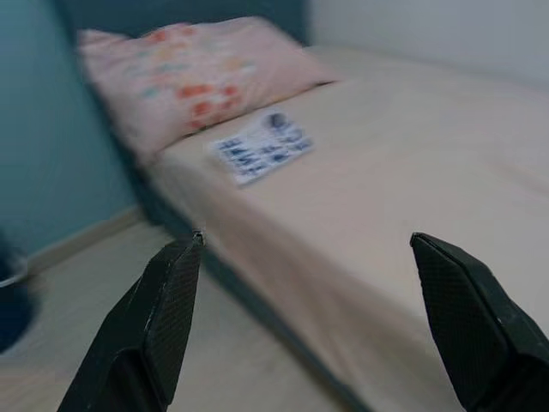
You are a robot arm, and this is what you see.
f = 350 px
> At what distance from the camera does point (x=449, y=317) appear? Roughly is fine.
Around 9 centimeters.
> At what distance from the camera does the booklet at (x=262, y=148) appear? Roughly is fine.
Around 73 centimeters.
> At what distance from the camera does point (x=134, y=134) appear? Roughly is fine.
Around 85 centimeters.
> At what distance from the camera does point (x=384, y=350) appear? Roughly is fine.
Around 46 centimeters.
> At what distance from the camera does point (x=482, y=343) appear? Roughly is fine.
Around 7 centimeters.
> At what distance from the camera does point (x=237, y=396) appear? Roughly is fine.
Around 79 centimeters.
